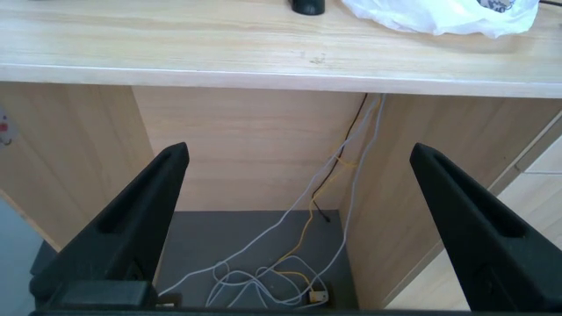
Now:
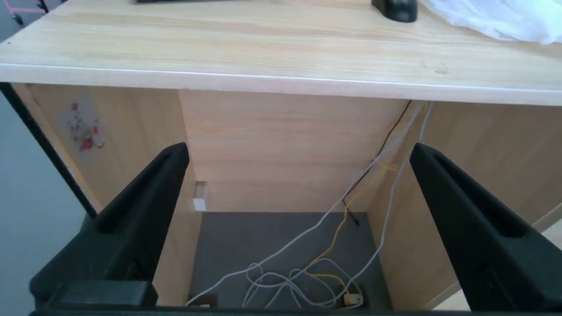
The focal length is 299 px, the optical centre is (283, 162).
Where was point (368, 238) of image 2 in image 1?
[337, 235]
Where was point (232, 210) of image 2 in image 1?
[201, 208]
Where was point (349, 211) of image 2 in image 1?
[318, 208]
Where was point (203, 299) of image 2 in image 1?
[167, 298]
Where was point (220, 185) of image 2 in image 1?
[186, 184]
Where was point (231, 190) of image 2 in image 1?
[197, 189]
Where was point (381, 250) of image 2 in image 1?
[346, 247]
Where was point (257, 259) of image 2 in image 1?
[224, 257]
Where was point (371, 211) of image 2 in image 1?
[341, 209]
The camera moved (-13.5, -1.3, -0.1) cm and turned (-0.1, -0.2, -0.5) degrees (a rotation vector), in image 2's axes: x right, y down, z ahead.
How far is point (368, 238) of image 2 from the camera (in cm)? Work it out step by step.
In image 1: (337, 235)
Lens distortion: small
Corrected for the turn = (337, 235) rotated by (0.1, 0.2, 0.5) degrees = (337, 235)
Parallax in x = 337 - 368 = -31 px
Pixels from centre = 337 - 283 = 54 px
Depth = (focal length × move right - pixels from centre × move ahead) / parallax = (299 × (-13.5) - 54 × (-0.1)) / (-31) = (-4036.5 - (-5.4)) / (-31) = -4031.1 / (-31) = 130.0 cm
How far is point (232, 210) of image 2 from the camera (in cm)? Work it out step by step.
In image 1: (201, 208)
Lens distortion: small
Corrected for the turn = (201, 208) rotated by (0.1, 0.2, 0.5) degrees = (202, 207)
Parallax in x = 202 - 232 = -30 px
Pixels from centre = 202 - 283 = -81 px
Depth = (focal length × move right - pixels from centre × move ahead) / parallax = (299 × (-13.5) - (-81) × (-0.1)) / (-30) = (-4036.5 - 8.1) / (-30) = -4044.6 / (-30) = 134.8 cm
